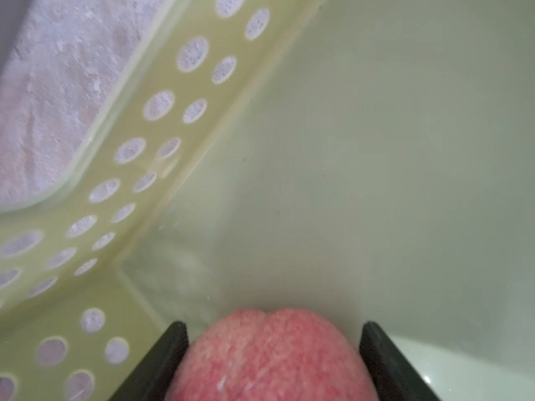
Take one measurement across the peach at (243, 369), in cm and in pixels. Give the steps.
Physical size: about 4.9 cm
Edge pixels: (177, 369), (365, 369)
Size in pixels = 365 - 177 = 188 px
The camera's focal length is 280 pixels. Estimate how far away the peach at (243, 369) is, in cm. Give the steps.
Distance from the camera = focal length * physical size / size in pixels = 280 * 4.9 / 188 = 7.3 cm
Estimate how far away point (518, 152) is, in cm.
8.6
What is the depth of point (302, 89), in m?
0.099
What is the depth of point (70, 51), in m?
0.122
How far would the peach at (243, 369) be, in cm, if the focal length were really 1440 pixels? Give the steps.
Distance from the camera = focal length * physical size / size in pixels = 1440 * 4.9 / 188 = 37.5 cm
